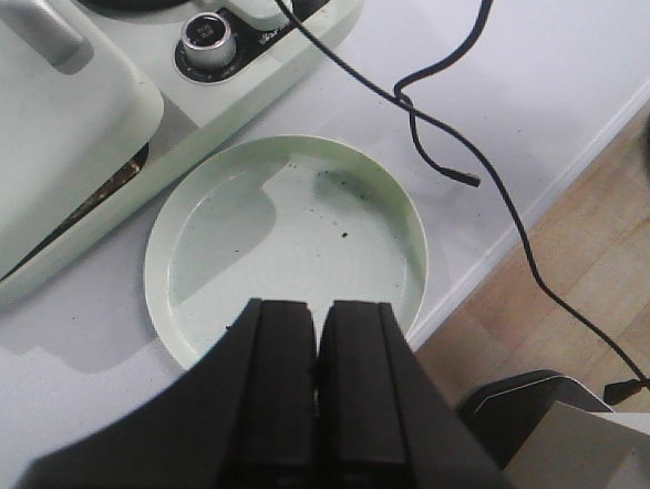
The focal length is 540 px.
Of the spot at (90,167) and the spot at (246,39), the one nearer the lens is the spot at (90,167).
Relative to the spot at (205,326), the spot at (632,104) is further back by 57 mm.
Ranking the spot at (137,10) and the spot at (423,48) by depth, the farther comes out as the spot at (423,48).
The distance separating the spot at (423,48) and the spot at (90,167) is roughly 278 mm.
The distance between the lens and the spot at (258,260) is 370 mm.
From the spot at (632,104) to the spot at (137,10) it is 372 mm.
